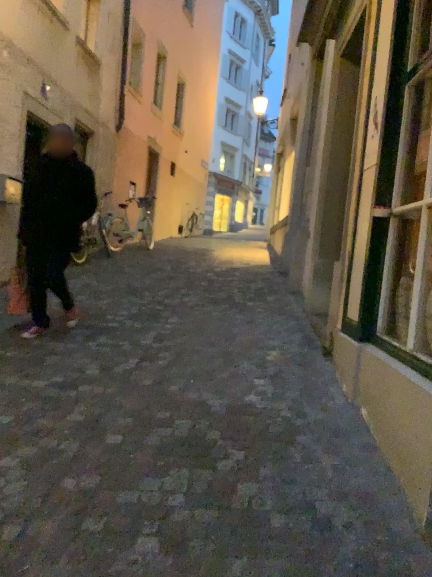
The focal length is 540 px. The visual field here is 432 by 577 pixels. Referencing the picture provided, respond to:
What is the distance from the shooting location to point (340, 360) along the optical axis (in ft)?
12.1

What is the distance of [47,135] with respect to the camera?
4.12 meters

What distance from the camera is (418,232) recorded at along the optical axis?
2.80m

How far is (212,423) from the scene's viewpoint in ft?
9.79

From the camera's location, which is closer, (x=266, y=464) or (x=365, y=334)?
(x=266, y=464)

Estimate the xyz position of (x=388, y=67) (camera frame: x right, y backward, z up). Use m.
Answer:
(1.06, -3.32, 1.36)

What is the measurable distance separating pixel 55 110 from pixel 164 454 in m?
2.85

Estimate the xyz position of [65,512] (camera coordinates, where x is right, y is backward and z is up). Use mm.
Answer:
(-587, -2135, -874)

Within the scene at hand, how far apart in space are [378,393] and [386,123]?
1632mm

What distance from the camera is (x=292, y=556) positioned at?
76.6 inches

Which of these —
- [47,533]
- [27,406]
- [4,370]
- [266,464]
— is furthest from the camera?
[4,370]

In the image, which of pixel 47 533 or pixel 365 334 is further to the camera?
pixel 365 334

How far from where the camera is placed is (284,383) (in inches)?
145

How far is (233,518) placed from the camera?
7.06ft

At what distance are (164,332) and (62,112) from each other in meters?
1.97

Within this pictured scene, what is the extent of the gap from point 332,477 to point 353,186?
6.14 feet

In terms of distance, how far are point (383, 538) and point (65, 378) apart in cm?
218

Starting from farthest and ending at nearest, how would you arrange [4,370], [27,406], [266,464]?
1. [4,370]
2. [27,406]
3. [266,464]

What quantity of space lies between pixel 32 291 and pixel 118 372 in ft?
3.74

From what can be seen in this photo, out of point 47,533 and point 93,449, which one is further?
point 93,449

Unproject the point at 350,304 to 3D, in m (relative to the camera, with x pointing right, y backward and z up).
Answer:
(0.84, -3.43, -0.10)

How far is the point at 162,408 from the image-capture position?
3.17 meters

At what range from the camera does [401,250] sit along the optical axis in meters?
3.12
